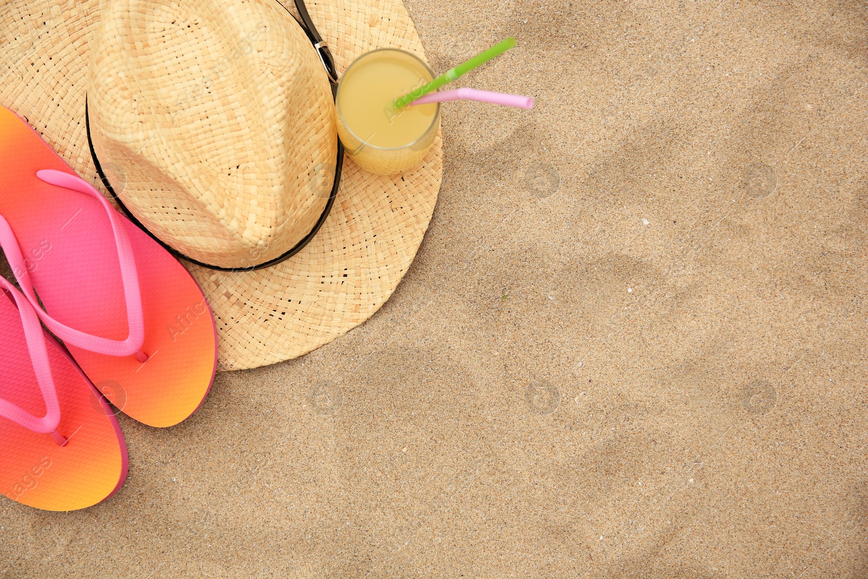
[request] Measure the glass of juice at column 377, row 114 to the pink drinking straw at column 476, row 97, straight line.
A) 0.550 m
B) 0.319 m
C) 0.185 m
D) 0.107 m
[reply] D) 0.107 m
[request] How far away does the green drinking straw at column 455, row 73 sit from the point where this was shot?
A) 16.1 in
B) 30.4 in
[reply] A) 16.1 in
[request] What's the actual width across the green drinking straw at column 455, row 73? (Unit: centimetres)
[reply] 0.7 cm
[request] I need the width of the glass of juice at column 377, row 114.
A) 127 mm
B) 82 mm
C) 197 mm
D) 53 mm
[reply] B) 82 mm
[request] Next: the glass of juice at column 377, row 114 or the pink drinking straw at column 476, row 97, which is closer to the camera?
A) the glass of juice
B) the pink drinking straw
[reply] B) the pink drinking straw
